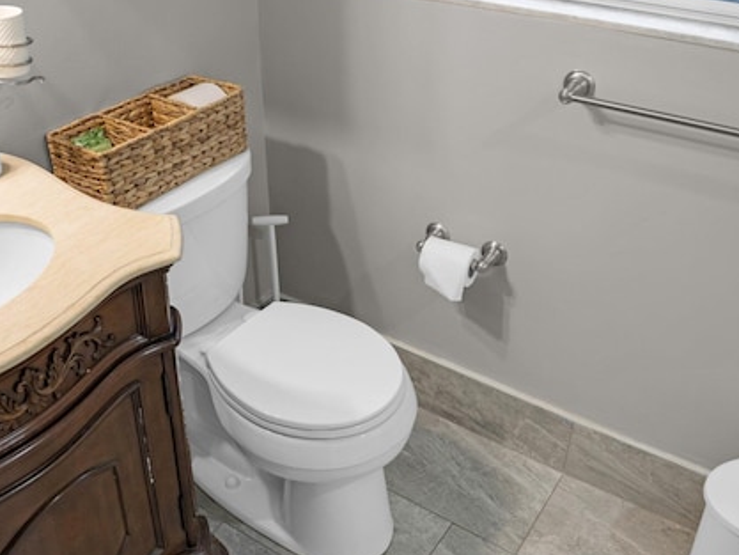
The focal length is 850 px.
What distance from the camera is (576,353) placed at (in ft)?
6.74

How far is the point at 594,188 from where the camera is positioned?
1.82 metres

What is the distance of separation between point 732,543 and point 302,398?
0.89 m

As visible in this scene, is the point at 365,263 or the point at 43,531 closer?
the point at 43,531

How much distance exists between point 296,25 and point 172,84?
0.35m

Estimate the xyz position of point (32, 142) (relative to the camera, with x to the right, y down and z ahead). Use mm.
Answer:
(-681, -272, 1681)

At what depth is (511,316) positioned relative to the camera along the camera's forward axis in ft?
6.91

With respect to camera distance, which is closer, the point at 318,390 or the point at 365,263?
the point at 318,390

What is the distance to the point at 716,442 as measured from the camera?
197 centimetres

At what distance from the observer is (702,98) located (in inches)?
63.9

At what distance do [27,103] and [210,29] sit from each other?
519mm

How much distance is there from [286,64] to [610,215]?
0.88 metres

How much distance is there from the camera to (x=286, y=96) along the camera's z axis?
2.18 metres

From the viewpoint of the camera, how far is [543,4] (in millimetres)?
1749

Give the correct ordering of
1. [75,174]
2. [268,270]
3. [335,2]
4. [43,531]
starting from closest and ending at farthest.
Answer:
[43,531]
[75,174]
[335,2]
[268,270]

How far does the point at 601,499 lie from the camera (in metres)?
2.15

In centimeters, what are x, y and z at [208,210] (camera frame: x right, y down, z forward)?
(-34, -14, 178)

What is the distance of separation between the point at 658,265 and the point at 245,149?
92 centimetres

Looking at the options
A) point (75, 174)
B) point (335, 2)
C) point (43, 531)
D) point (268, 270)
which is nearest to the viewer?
point (43, 531)

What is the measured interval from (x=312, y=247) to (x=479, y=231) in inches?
21.3

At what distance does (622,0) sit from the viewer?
172cm

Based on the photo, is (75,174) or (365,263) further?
(365,263)

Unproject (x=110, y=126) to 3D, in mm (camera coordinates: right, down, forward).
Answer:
(-533, -310, 1718)
